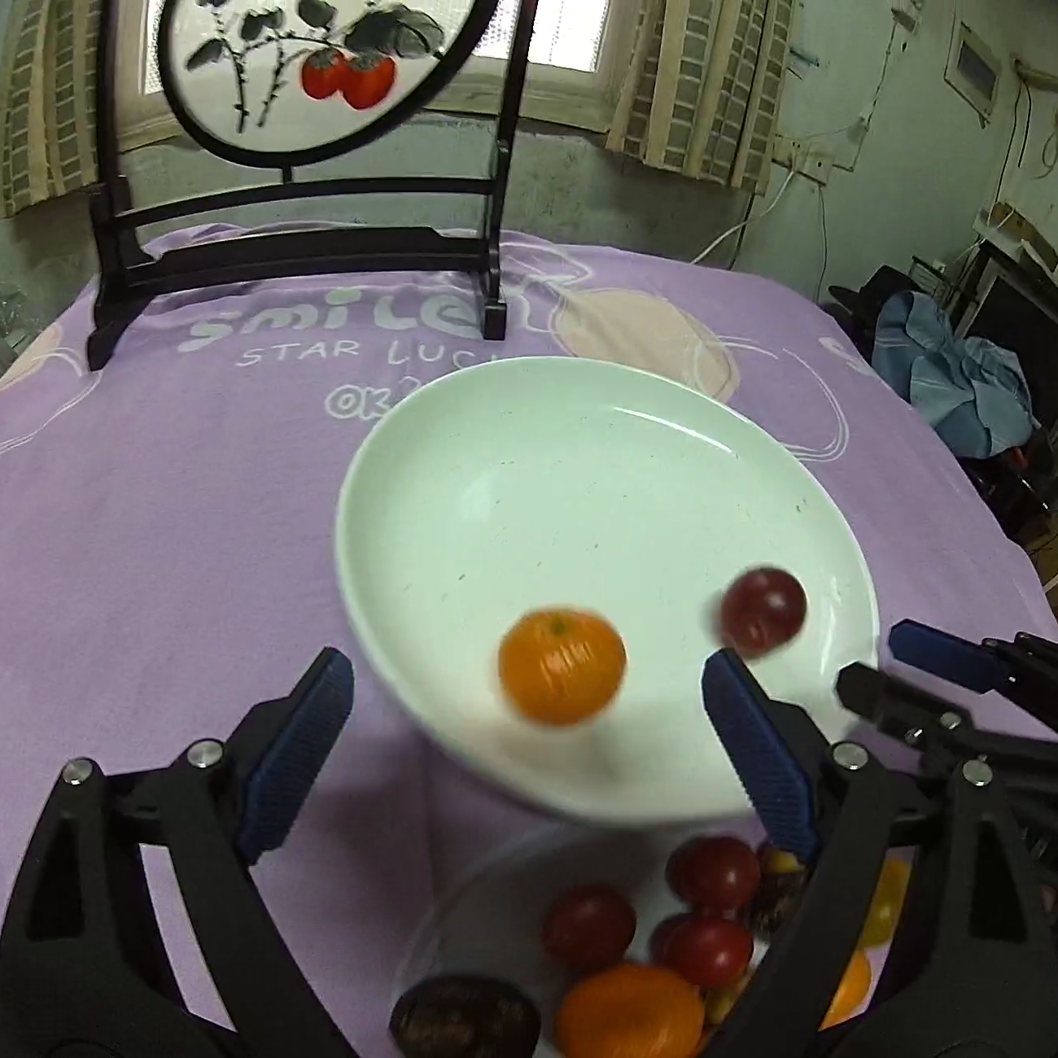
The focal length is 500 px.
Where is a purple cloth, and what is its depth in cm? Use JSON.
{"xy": [107, 570], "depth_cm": 17.5}
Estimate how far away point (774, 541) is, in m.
0.254
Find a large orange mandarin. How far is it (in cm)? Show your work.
Location: (559, 659)
Opposite edges: (498, 667), (624, 667)
Size in pixels = 624 - 498 = 126 px
Actual size ≈ 4.2 cm
Distance = focal length * actual size / size in pixels = 500 * 4.2 / 126 = 16.7 cm
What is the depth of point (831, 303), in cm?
108.6
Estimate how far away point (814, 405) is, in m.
0.353
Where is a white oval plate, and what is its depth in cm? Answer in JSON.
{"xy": [514, 487], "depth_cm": 25.0}
